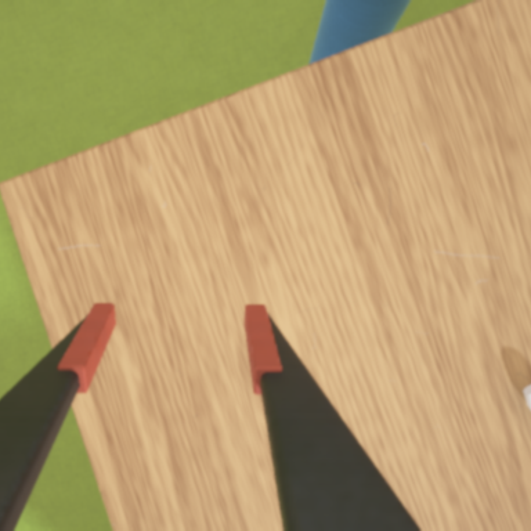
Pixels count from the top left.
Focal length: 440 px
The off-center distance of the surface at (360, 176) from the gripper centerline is 0.09 meters right.
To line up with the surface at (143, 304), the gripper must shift left.
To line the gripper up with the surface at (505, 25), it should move 0.16 meters right and 0.10 meters up.
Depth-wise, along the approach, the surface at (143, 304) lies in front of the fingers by 0.10 meters.
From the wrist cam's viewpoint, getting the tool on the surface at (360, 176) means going up.
